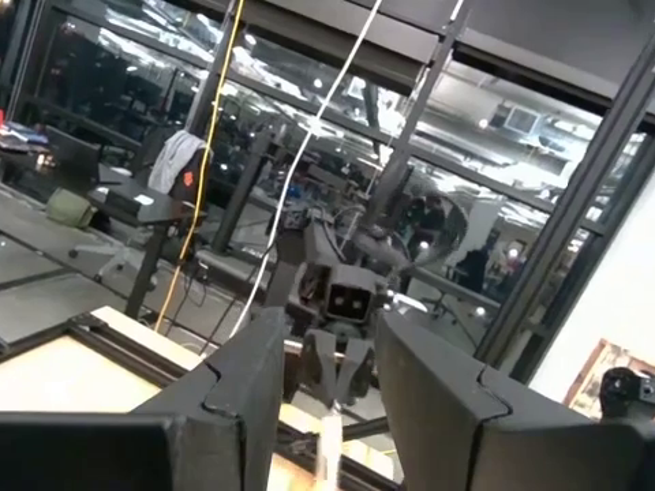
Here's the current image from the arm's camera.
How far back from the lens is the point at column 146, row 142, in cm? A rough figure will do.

342

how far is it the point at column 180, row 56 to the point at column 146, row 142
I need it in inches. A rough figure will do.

30

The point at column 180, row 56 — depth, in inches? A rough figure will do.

137

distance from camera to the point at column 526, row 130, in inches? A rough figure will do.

138

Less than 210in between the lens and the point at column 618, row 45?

Yes

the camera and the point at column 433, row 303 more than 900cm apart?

No

